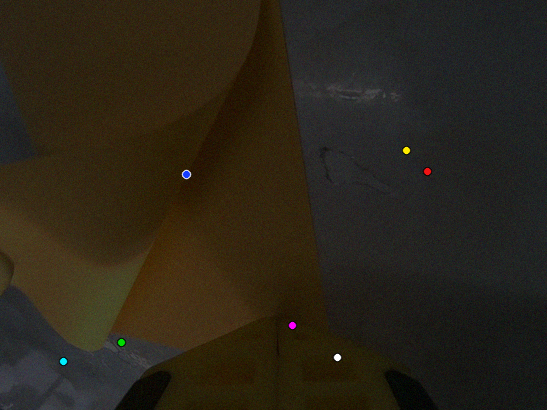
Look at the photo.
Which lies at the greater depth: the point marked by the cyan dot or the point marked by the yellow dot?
point marked by the cyan dot
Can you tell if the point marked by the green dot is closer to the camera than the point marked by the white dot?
No
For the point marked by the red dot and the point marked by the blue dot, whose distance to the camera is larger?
point marked by the blue dot
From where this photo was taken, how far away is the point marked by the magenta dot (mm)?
83
